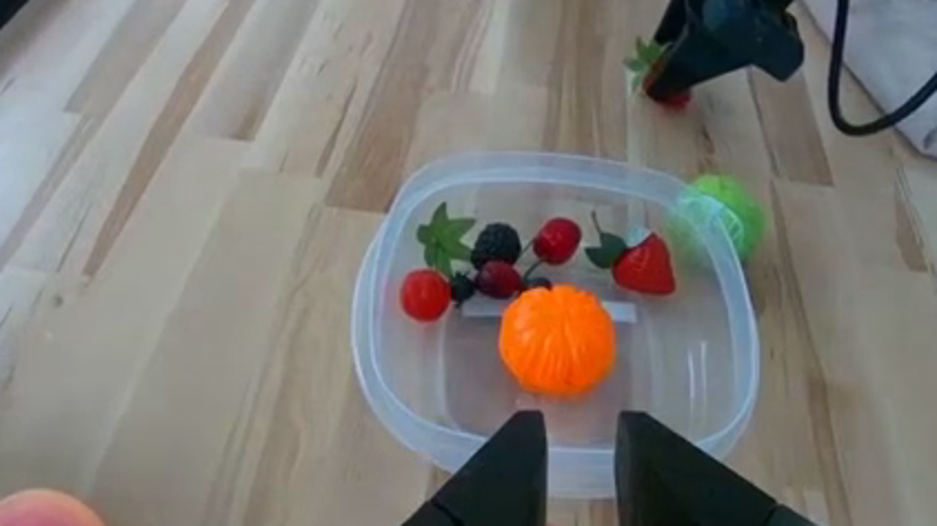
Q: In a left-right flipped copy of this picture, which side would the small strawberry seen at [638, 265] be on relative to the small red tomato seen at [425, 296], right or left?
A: left
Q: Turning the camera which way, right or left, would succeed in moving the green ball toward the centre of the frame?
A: right
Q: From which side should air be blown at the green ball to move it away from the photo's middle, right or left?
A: left
